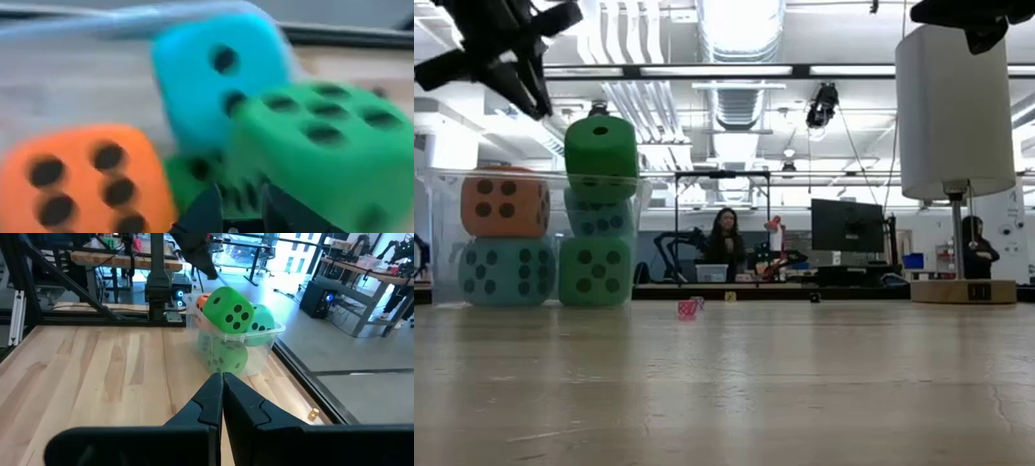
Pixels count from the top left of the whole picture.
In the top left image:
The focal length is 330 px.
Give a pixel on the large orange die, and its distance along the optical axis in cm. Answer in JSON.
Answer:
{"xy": [79, 202], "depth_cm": 15.0}

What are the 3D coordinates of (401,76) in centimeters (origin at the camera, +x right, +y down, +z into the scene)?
(30.9, -6.3, 51.8)

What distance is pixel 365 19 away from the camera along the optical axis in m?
2.01

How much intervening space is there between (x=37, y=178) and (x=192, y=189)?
125 millimetres

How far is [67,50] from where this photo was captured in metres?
0.37

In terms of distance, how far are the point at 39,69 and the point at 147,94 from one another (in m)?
0.12

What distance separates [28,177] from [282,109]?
0.12 metres

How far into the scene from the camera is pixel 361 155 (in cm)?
13.3

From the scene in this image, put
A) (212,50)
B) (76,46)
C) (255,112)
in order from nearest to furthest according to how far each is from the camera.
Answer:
1. (255,112)
2. (212,50)
3. (76,46)

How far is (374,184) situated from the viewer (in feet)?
0.44

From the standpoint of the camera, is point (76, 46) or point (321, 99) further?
point (76, 46)

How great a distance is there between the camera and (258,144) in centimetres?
15.2

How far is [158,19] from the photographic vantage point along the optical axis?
24.6 cm

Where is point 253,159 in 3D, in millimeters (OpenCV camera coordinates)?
(22, 21, 157)

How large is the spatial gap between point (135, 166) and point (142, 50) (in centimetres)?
25.9

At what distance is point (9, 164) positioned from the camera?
15.0cm

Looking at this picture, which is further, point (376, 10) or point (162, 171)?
point (376, 10)

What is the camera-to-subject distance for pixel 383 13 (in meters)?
2.10
